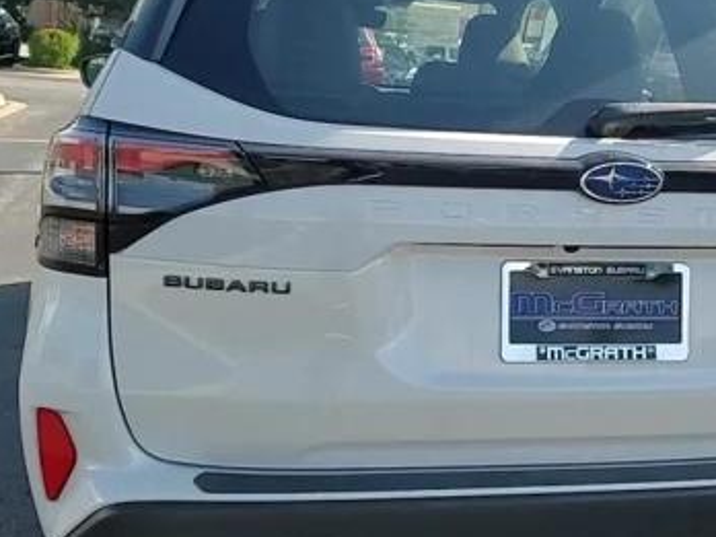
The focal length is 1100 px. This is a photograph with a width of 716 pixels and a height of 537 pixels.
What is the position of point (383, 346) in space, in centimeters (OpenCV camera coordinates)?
(5, 15, 205)

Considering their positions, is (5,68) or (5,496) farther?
(5,68)

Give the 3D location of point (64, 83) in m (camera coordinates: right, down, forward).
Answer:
(-7.44, -4.71, 28.54)

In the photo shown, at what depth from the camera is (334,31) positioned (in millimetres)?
2195

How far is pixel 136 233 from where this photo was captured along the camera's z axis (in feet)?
6.65

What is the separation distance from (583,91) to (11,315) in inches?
180

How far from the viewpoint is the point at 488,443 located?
2.12 meters

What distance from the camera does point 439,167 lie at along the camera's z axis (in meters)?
2.02

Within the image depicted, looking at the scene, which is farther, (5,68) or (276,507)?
(5,68)

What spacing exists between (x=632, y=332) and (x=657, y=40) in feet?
2.10

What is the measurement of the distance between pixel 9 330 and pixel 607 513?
172 inches

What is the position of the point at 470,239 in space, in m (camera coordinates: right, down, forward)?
(0.21, -0.05, 2.04)

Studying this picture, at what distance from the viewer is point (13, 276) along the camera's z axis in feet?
23.0

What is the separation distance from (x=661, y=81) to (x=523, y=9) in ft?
1.09

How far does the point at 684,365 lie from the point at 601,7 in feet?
2.55

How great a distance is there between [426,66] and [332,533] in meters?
0.94

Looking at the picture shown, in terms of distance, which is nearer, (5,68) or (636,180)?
(636,180)

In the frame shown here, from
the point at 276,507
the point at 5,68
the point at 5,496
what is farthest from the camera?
the point at 5,68

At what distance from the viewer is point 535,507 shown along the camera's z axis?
6.78 ft

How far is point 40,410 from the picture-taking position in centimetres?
214

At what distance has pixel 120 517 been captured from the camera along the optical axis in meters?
2.02

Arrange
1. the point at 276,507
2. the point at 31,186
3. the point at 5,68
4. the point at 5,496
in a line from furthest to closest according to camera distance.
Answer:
the point at 5,68 > the point at 31,186 > the point at 5,496 > the point at 276,507

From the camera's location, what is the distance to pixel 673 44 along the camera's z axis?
92.0 inches
